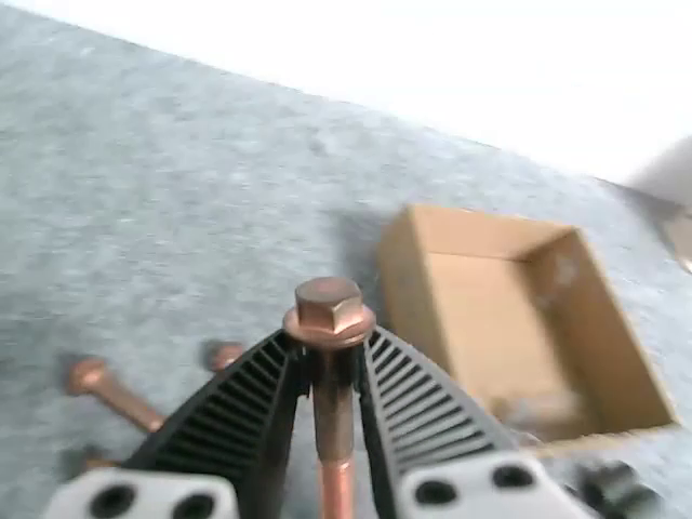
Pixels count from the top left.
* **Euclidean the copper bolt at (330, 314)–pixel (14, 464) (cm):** 18.1
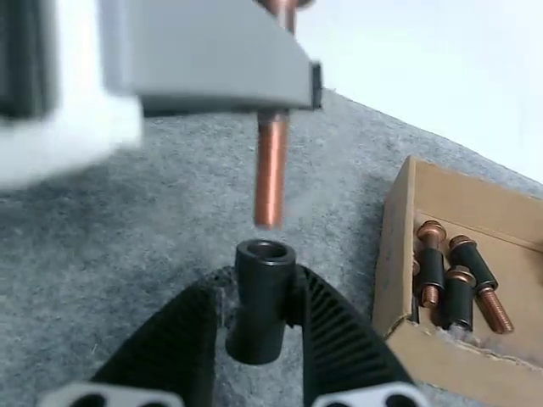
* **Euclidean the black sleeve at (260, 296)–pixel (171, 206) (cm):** 19.0
